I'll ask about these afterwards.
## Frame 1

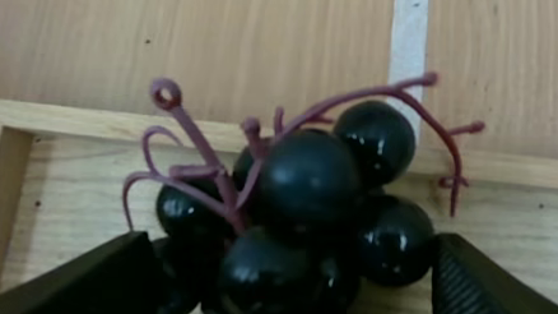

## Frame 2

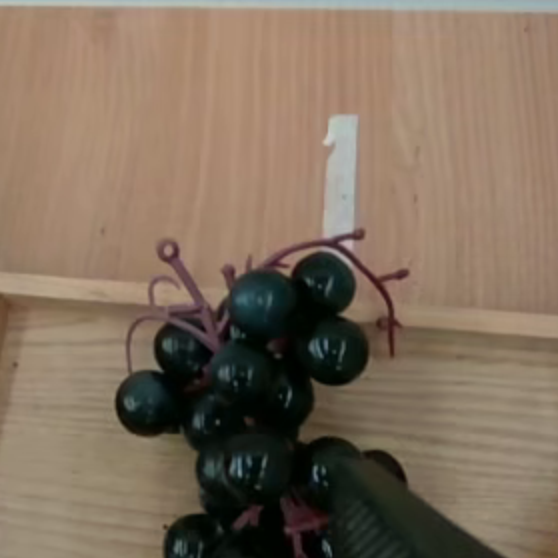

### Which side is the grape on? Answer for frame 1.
right

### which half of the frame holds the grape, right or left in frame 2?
left

